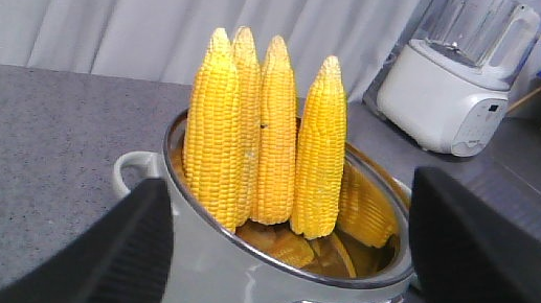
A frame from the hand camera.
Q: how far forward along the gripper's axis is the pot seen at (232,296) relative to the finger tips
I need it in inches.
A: 6.7 in
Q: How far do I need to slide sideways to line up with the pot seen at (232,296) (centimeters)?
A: left 3.6 cm
